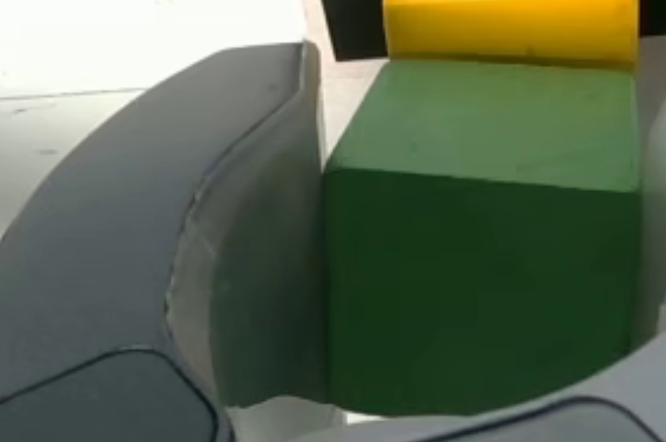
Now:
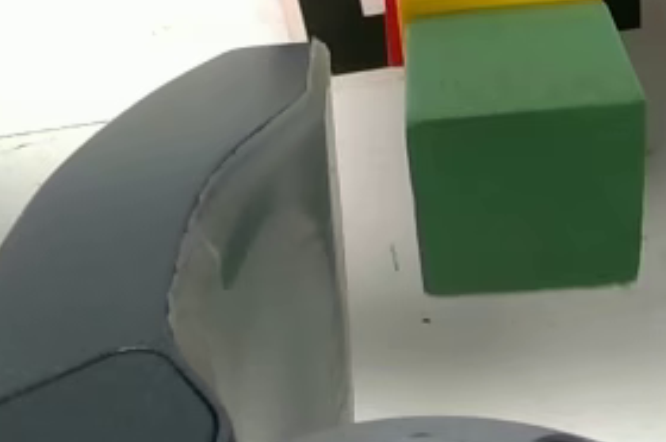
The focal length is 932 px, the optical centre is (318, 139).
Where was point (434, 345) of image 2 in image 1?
hidden
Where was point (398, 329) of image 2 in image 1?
hidden
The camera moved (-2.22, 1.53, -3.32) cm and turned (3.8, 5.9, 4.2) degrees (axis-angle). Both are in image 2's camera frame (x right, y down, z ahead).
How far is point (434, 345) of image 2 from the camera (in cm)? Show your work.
In image 1: hidden, so can't triangulate
Depth: about 34.8 cm
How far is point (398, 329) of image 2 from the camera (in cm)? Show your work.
In image 1: hidden, so can't triangulate
Depth: about 34.4 cm
